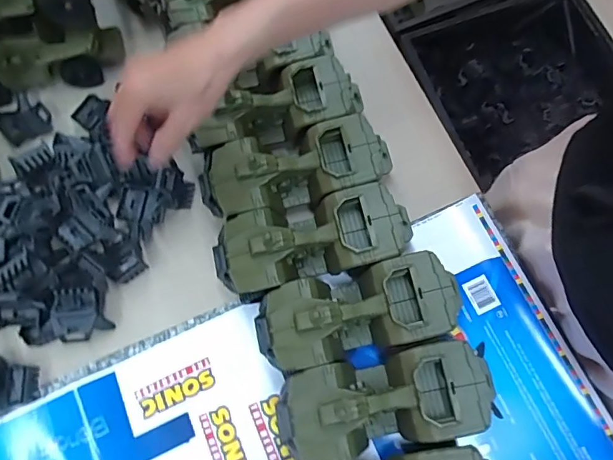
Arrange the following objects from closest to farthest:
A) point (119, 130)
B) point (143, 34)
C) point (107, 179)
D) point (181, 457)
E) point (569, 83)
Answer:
point (119, 130)
point (181, 457)
point (107, 179)
point (143, 34)
point (569, 83)

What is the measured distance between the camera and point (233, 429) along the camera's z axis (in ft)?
1.588

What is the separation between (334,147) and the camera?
509mm

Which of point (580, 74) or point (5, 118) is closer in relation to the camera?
point (5, 118)

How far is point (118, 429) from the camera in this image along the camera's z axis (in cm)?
49.2

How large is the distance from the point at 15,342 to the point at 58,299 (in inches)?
2.78

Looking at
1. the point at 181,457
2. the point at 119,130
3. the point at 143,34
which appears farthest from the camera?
the point at 143,34

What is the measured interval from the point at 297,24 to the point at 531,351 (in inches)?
15.25

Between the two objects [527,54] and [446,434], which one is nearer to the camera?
[446,434]

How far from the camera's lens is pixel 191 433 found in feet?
1.594

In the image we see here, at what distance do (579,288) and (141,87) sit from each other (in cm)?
38.3

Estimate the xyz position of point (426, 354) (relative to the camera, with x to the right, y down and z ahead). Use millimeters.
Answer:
(108, 111, 427)

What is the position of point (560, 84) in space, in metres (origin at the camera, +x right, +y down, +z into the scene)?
(0.575, -0.330, 1.041)

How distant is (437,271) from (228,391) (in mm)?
240

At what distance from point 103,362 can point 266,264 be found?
0.205 m

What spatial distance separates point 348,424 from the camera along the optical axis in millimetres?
409

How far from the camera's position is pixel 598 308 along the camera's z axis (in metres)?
0.362

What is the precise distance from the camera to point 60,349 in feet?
1.698

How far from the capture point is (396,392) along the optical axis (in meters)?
0.421

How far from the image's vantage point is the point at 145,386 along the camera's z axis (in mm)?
502

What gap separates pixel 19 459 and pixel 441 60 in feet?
3.383

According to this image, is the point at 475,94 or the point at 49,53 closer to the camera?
the point at 49,53

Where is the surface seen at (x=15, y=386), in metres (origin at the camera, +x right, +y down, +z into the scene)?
(-0.284, 0.152, 0.496)
